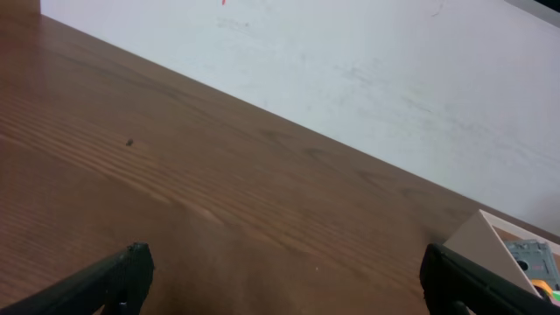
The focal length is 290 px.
How far are the gripper fingertips from the container near (490, 241)? Report lengths in cm. No need to be exact. Digits only.
34
